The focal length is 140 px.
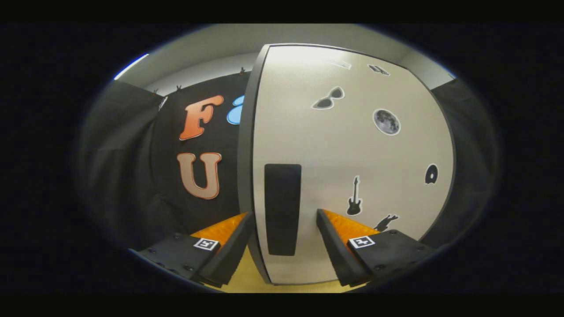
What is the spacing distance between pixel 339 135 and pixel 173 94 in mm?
1306

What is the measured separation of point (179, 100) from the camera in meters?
0.754

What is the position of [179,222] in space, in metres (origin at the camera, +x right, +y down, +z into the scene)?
(-0.665, 0.422, 0.654)

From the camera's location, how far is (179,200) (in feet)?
2.200

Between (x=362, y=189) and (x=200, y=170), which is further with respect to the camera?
(x=200, y=170)

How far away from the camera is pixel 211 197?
67.7cm

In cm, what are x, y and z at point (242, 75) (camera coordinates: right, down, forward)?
(-28.5, -67.9, 76.3)

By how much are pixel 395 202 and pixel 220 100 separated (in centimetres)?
94.0

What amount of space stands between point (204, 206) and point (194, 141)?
421 millimetres

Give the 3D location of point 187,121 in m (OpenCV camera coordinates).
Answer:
(-0.620, -0.312, 0.721)

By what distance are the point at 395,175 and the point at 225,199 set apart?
2.378 feet

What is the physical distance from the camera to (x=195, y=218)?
66.9 centimetres

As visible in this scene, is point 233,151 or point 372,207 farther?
point 233,151

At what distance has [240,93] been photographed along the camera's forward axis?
2.400 ft

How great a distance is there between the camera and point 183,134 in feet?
2.327

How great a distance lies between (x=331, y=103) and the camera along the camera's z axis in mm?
153

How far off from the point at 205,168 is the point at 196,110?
0.447 meters

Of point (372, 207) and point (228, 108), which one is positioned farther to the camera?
point (228, 108)

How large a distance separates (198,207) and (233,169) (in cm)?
34.1

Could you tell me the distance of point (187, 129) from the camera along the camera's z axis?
71.3 centimetres

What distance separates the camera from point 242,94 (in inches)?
28.72
